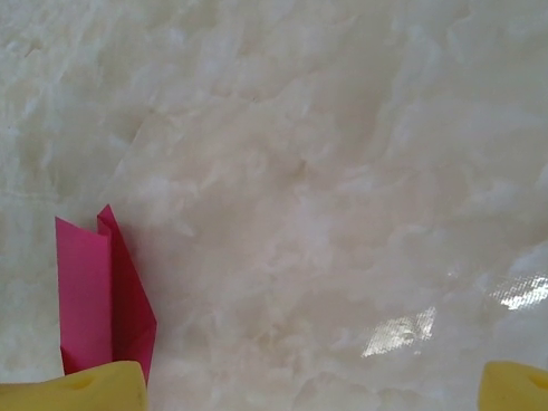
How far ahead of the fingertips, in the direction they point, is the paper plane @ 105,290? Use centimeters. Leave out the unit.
14.0

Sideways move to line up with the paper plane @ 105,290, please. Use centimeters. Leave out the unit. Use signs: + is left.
+11.8

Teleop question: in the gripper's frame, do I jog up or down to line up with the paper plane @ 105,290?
down

